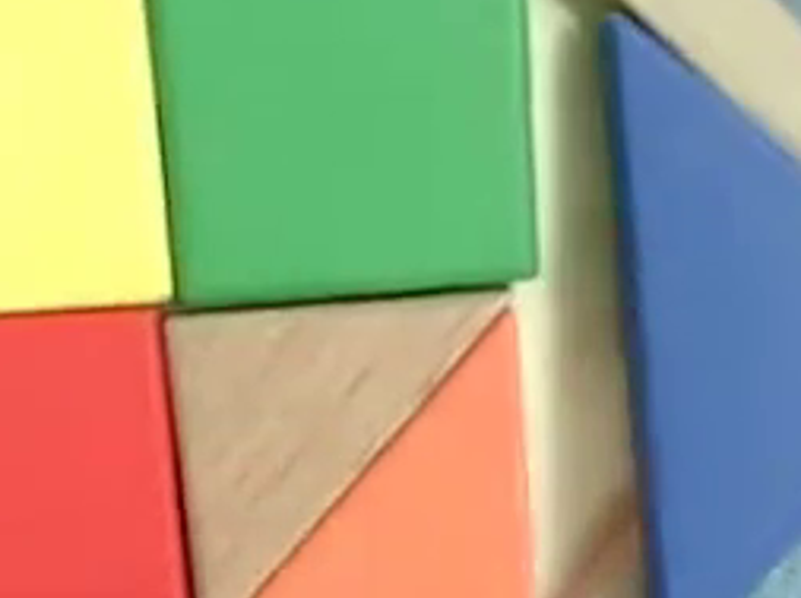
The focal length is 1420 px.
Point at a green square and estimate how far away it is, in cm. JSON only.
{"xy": [343, 68], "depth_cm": 13.3}
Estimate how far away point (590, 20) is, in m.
0.141
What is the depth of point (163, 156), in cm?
13.4
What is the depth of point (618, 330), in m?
0.147
